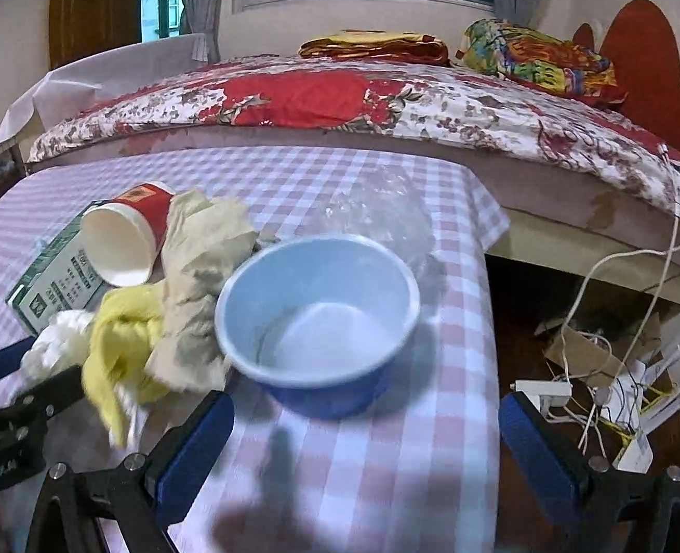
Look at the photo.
Q1. What distance separates the blue bowl at pixel (317, 317) from the camera?
A1. 7.1 inches

Q2. Report the depth value at the surface at (599, 367).
A2. 20.4 inches

Q3. Is the surface at (334, 534) set back farther from the camera than the surface at (458, 290)? Return a boolean.
A3. false

Q4. what depth is the surface at (426, 82) at
A4. 16.2 inches

Q5. How far is the surface at (361, 433) from where the picture was taken?
A5. 5.2 inches

Q6. What's the camera's distance to the surface at (543, 189)?
A6. 15.3 inches

Q7. Looking at this photo, what's the depth of the surface at (114, 464)?
A7. 4.5 inches

